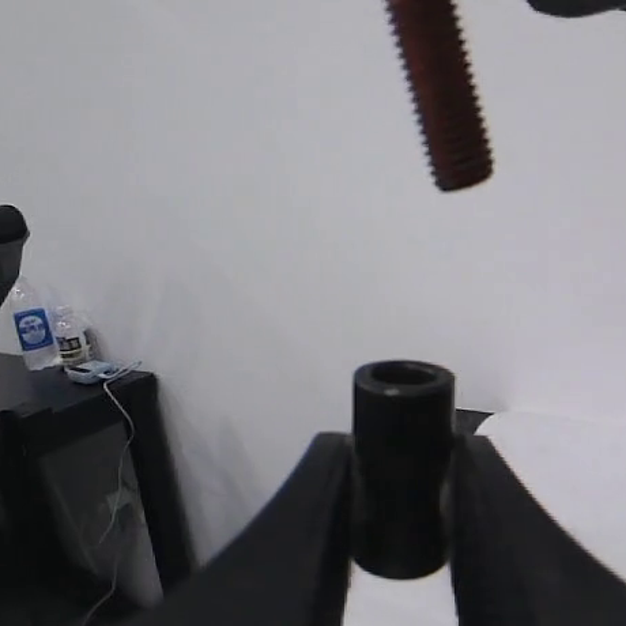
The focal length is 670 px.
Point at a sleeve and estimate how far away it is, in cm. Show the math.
Pixel: (402, 407)
Opposite edges: (404, 361), (404, 579)
Apparent span = 579 - 361 = 218 px
Physical span: about 3.5 cm
Depth = focal length * physical span / apparent span = 670 * 3.5 / 218 = 10.8 cm
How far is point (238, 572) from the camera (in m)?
0.075
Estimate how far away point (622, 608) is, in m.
0.068
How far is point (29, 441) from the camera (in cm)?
123.9
